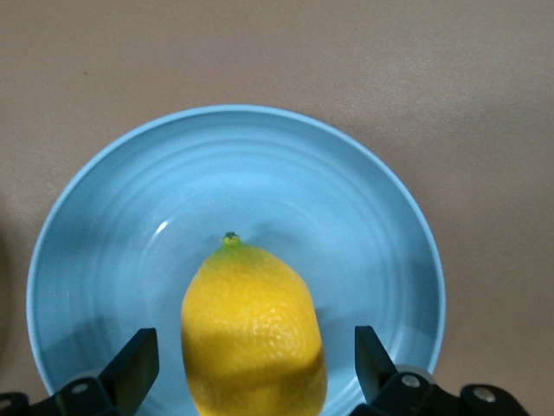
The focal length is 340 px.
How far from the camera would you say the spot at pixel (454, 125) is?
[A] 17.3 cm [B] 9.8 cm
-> A
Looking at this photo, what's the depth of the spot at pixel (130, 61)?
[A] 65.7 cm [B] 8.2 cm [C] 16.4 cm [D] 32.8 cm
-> C
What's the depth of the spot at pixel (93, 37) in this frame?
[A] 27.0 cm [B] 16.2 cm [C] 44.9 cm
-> B
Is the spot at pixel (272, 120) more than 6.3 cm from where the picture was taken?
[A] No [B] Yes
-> B
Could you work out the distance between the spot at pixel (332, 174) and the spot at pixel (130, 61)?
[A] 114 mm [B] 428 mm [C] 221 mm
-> A
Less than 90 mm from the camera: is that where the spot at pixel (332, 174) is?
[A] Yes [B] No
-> B
